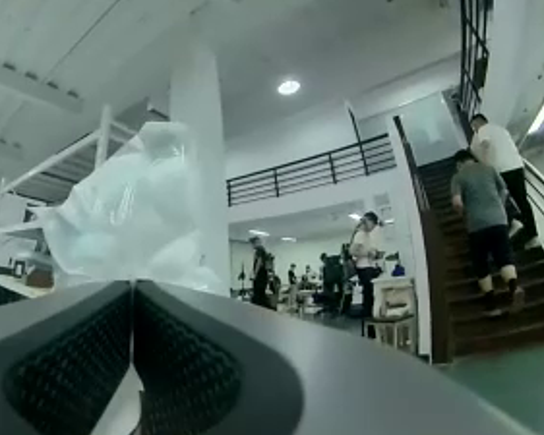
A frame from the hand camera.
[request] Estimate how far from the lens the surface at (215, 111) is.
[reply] 172 centimetres.
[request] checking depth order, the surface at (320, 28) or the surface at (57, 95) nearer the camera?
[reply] The surface at (57, 95).
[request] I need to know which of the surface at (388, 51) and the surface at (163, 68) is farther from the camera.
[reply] The surface at (388, 51).
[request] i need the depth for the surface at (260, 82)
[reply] 695 centimetres.
